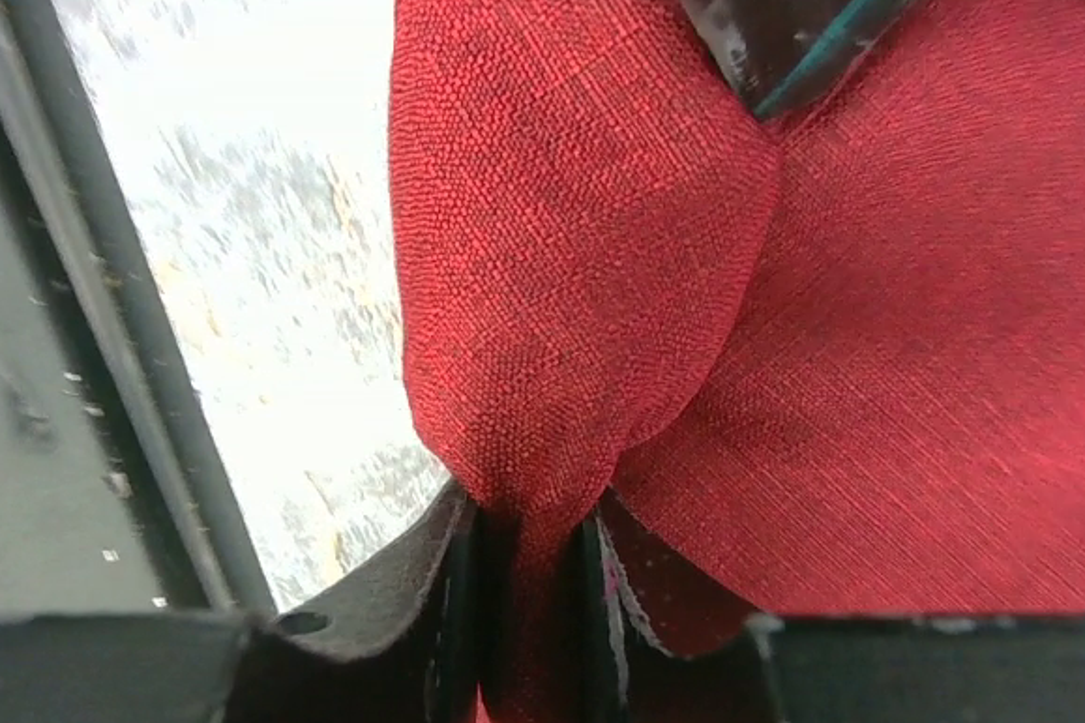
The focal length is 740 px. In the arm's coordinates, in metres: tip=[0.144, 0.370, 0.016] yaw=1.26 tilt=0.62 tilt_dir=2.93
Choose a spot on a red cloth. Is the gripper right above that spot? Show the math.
Red cloth: at (836, 338)
Where the gripper would land: (530, 484)
Gap right in the image ≈ 0.057 m
Gap up in the image ≈ 0.031 m
Image right, in the arm's axes = (cos(yaw), sin(yaw)) = (cos(1.26), sin(1.26)) = (0.306, 0.952)
Image up, in the arm's axes = (-sin(yaw), cos(yaw)) = (-0.952, 0.306)
Move = gap right × image right + gap up × image up = 0.057 × (0.306, 0.952) + 0.031 × (-0.952, 0.306) = (-0.012, 0.064) m
Target = tip + move = (0.144, 0.370) + (-0.012, 0.064) = (0.132, 0.434) m
Distance to move = √((-0.012)² + 0.064²) = 0.065 m
Lined up (within 0.02 m)? 0.065 ≥ 0.02, so no
